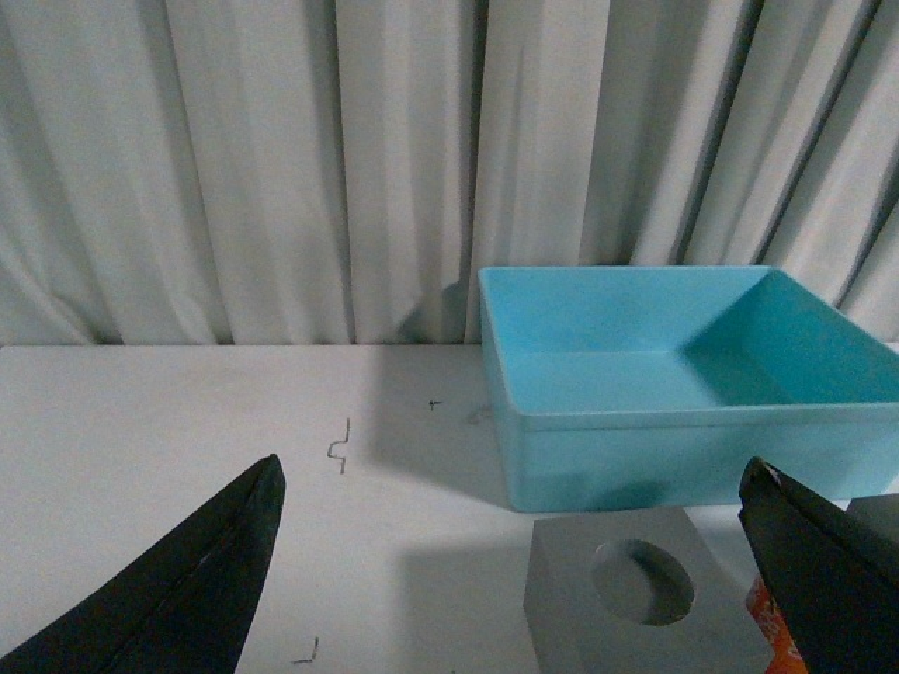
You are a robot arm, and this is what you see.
1. Looking at the image, does the box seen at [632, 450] sit to the right of the end effector?
Yep.
2. Looking at the image, does the round-recess block sit to the right of the end effector?
Yep.
3. What distance along the pointing axis separates the jaws from the round-recess block?
Approximately 10.3 cm.
4. How far must the jaws travel forward to reach the level of the box?
Approximately 22.1 cm.
